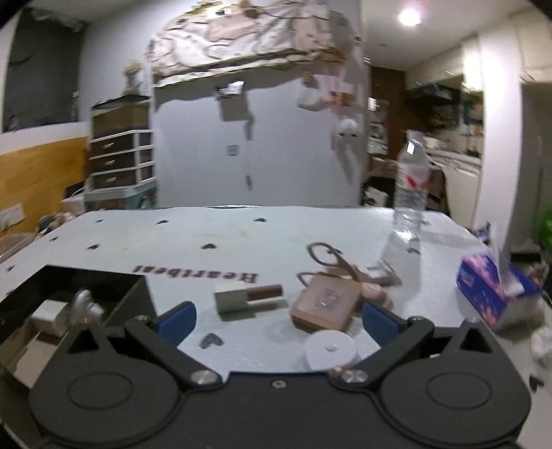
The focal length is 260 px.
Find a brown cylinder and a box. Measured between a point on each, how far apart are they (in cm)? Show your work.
Brown cylinder: pixel (265, 292), depth: about 30.8 cm
Box: pixel (478, 281), depth: about 26.6 cm
Gap across the image: about 28.3 cm
Depth gap = 30.8 - 26.6 = 4.2 cm
Distance = sqrt(gap across the image^2 + depth gap^2) = sqrt(28.3^2 + 4.2^2) = 28.6 cm
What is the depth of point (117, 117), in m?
1.025
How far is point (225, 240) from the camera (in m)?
0.505
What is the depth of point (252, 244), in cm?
48.5
